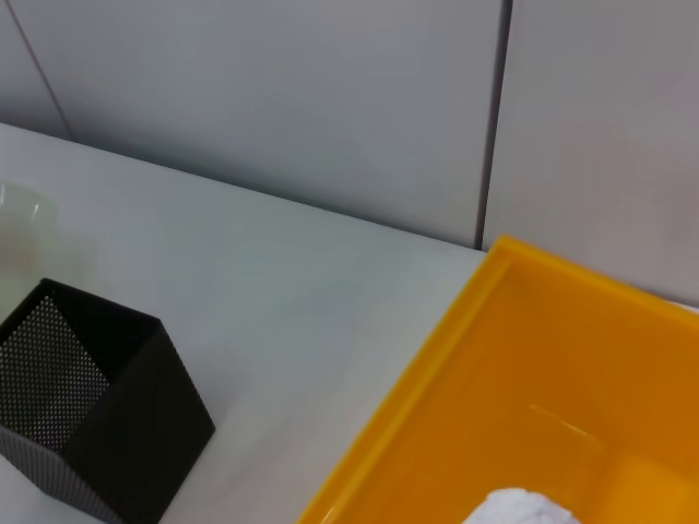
Ranking point (296, 59) and the pen holder seen at (99, 415) by depth, the farther comes out as point (296, 59).
The camera is separated from point (446, 200) by 18.6 inches.
When point (543, 403) and point (389, 316) are compared by distance to the camera, the closer is point (543, 403).
